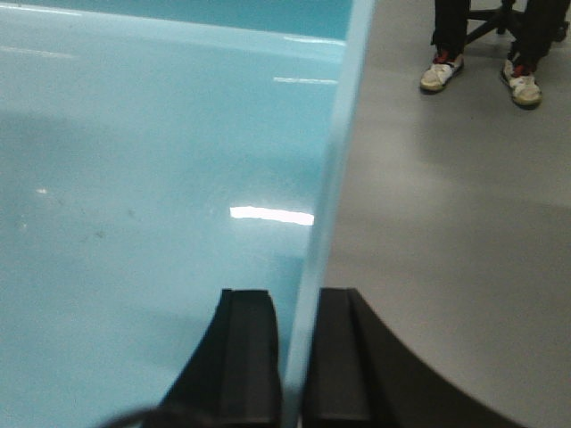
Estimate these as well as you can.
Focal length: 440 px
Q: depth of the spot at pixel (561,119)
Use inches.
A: That's 69.4 inches.
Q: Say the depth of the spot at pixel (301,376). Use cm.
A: Close to 8.7 centimetres.
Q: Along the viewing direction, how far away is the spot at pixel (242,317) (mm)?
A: The camera is 98 millimetres from the spot at pixel (242,317).
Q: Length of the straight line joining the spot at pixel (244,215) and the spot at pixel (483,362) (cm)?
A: Estimated: 121.3 centimetres.
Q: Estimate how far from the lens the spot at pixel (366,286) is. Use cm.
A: Its depth is about 141.6 centimetres.
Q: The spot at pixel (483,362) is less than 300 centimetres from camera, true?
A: yes
